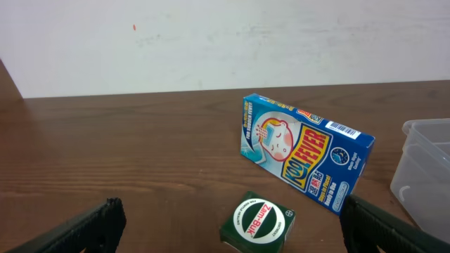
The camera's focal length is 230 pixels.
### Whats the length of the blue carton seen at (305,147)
16.7 cm

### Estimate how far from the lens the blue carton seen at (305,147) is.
28.3 cm

